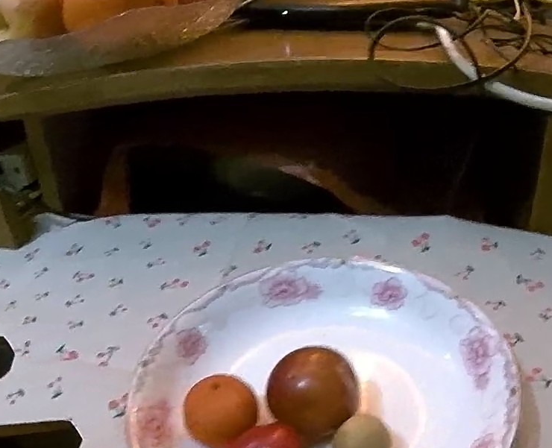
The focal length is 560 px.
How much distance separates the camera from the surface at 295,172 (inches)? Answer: Roughly 17.3 in.
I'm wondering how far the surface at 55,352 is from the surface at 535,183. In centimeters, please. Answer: Roughly 34.5 cm.
